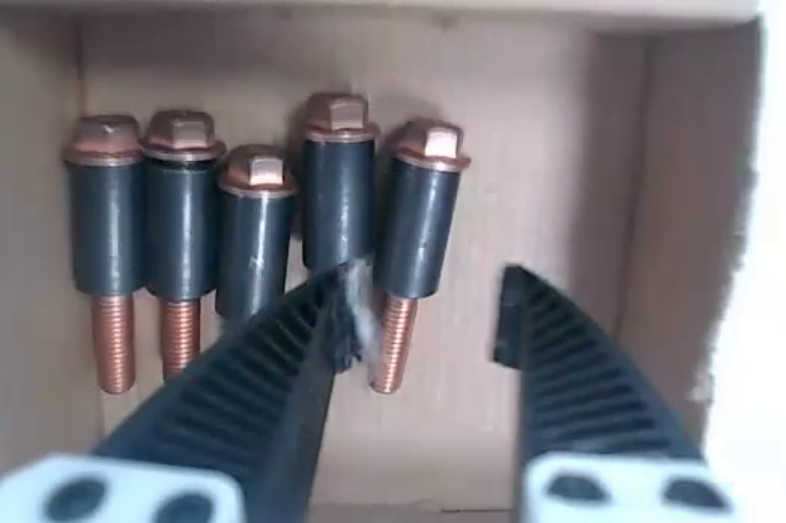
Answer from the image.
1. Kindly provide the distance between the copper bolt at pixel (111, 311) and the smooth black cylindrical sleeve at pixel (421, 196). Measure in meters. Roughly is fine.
0.09 meters.
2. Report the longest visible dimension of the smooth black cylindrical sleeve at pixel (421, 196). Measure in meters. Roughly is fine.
0.03 meters.
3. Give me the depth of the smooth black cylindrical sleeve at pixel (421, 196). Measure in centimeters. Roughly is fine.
17 centimeters.
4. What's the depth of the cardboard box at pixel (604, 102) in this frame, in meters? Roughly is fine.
0.18 meters.
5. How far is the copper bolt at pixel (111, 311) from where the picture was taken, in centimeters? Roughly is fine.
18 centimeters.
